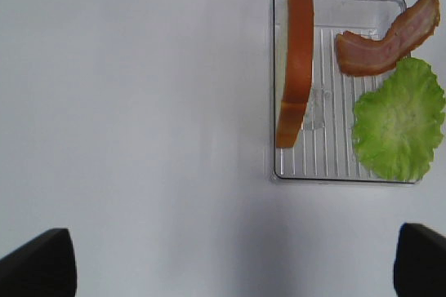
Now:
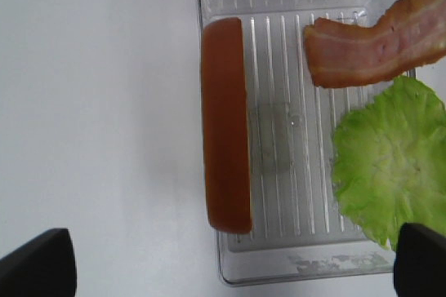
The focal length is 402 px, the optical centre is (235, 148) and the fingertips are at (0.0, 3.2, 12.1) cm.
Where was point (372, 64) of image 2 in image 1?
[382, 60]
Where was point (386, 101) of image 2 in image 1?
[392, 82]
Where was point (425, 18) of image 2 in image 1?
[416, 20]
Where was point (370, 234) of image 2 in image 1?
[379, 174]
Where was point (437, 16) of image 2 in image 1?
[423, 16]
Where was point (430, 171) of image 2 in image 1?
[421, 112]
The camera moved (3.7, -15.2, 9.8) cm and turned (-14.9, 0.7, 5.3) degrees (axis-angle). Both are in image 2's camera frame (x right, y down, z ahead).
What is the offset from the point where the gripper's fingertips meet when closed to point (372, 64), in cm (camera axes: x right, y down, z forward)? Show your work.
Same point in image 1: (382, 60)
Lens distortion: small
Without the rotation = (382, 60) rotated by (14.9, -0.7, -5.3) degrees = (377, -73)
Shift in y = -73 − 64 = -137 px
Pixels from centre = -73 − 148 = -221 px
Depth = (focal length × move down − pixels from centre × move ahead) ÷ shift = (402 × (-15.2) − (-221) × 9.8) ÷ (-137) = (-6110.4 − (-2165.8)) ÷ (-137) = -3944.6 ÷ (-137) = 28.8 cm
Right of the camera = (x − centre x) × depth ÷ focal length = (372 − 235) × 28.8 ÷ 402 = 9.8 cm
Down from the camera = (y − centre y) × depth ÷ focal length = (64 − 148) × 28.8 ÷ 402 = -6.0 cm
From the fingertips = (right, down, depth) − fingertips = (9.8, -6.0, 28.8) − (0.0, 3.2, 12.1) = (9.8, -9.2, 16.7) cm
If I closed now, would that point be between the fingertips? no
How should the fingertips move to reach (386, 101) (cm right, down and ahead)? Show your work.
Same point in image 1: (392, 82)
Lens distortion: small
Without the rotation = (392, 82) rotated by (14.9, -0.7, -5.3) degrees = (387, -48)
Shift in y = -48 − 101 = -149 px
Pixels from centre = -48 − 148 = -196 px
Depth = (focal length × move down − pixels from centre × move ahead) ÷ shift = (402 × (-15.2) − (-196) × 9.8) ÷ (-149) = (-6110.4 − (-1920.8)) ÷ (-149) = -4189.6 ÷ (-149) = 28.1 cm
Right of the camera = (x − centre x) × depth ÷ focal length = (386 − 235) × 28.1 ÷ 402 = 10.6 cm
Down from the camera = (y − centre y) × depth ÷ focal length = (101 − 148) × 28.1 ÷ 402 = -3.3 cm
From the fingertips = (right, down, depth) − fingertips = (10.6, -3.3, 28.1) − (0.0, 3.2, 12.1) = (10.6, -6.5, 16.0) cm
If I closed now, would that point be between the fingertips? no
